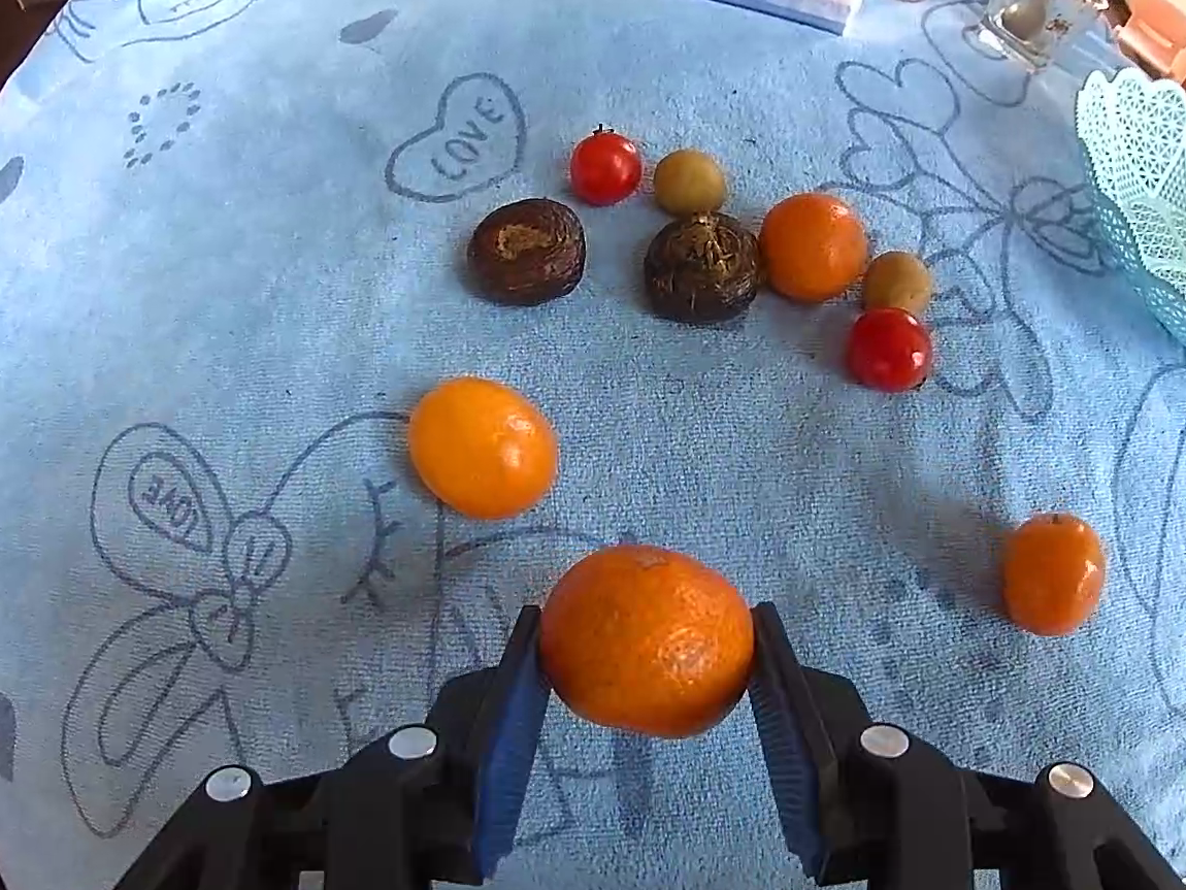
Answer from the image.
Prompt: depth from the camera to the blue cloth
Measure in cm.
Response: ~20.0 cm

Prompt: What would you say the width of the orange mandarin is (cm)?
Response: ~3.6 cm

